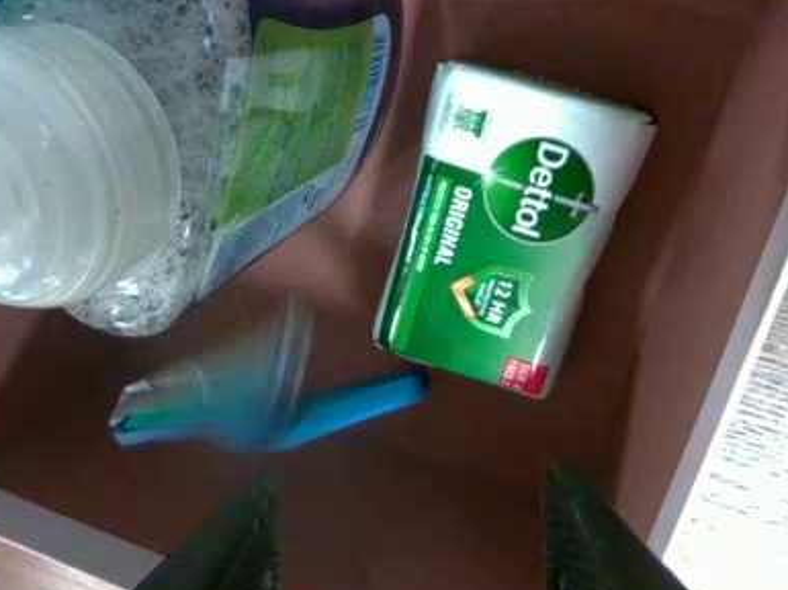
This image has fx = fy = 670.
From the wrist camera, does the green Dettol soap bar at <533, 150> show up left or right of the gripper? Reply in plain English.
Relative to the end effector, the green Dettol soap bar at <533, 150> falls on the right.
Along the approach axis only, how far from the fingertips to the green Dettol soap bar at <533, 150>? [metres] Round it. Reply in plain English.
Moving straight along its axis, the tool tip reaches the level of the green Dettol soap bar at <533, 150> after 0.09 m.
